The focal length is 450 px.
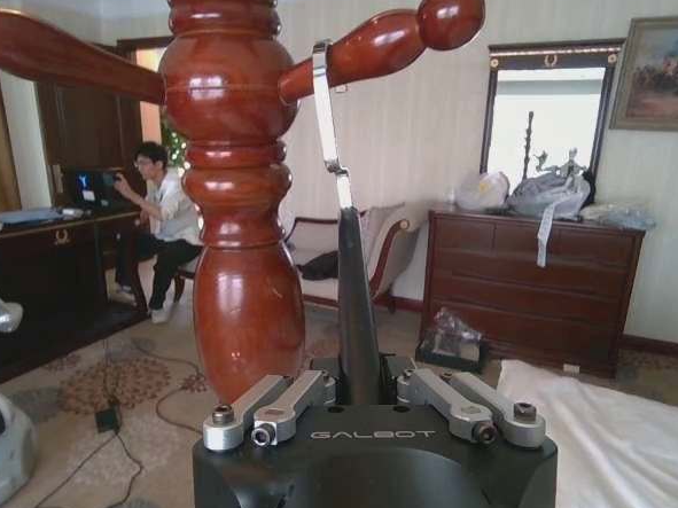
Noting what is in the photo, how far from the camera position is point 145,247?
337.9 cm

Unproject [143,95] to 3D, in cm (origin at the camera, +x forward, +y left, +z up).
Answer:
(26.7, 11.5, 9.4)

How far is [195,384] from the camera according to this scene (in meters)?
2.427

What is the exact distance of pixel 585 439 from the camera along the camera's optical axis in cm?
109.7

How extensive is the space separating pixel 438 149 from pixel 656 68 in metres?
1.320

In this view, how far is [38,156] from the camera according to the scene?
3.624m

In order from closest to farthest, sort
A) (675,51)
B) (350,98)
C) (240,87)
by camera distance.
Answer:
1. (240,87)
2. (675,51)
3. (350,98)

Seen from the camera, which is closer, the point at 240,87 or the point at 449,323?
the point at 240,87

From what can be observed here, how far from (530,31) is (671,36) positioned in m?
0.748

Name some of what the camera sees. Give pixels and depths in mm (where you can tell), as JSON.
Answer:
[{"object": "wooden stand", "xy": [232, 211], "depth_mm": 292}, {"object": "clothes hanger", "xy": [355, 309]}]

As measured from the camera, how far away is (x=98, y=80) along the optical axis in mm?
239

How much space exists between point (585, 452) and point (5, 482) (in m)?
1.887

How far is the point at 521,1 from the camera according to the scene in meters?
2.837

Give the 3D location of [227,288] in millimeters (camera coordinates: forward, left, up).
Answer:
(304, 75, -23)

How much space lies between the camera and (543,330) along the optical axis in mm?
2744

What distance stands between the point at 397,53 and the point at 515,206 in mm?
2778

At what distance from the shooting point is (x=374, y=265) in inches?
108.89

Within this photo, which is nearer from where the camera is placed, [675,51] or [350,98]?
[675,51]
